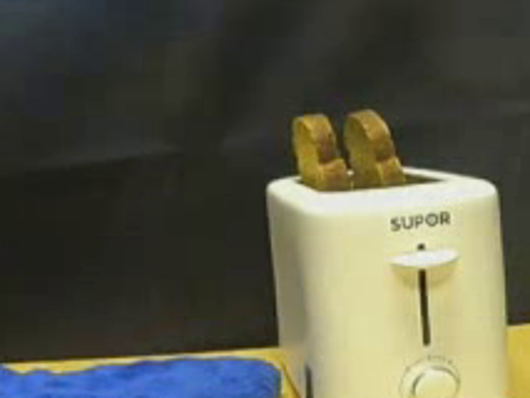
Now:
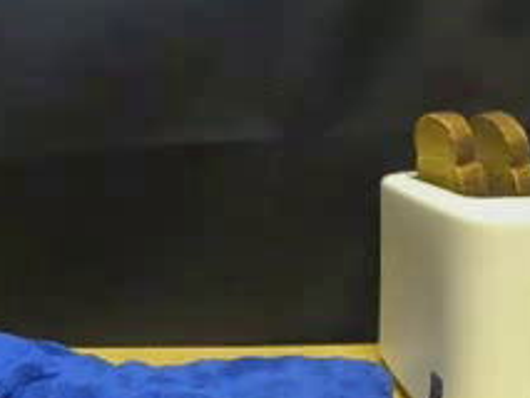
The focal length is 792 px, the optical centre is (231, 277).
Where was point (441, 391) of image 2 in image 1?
[313, 382]
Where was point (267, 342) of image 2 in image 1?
[178, 350]
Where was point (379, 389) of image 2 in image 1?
[260, 384]
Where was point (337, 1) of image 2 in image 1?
[221, 17]
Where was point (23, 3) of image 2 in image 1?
out of view
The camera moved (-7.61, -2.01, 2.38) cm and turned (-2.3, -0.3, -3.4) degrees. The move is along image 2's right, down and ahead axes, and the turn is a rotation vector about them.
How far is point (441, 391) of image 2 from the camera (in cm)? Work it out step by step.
Match in image 1: (313, 382)
Lens distortion: too large to triangulate
Depth ≈ 46.0 cm
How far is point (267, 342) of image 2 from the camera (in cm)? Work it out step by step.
Match in image 1: (178, 350)
Lens distortion: too large to triangulate
Depth ≈ 66.6 cm
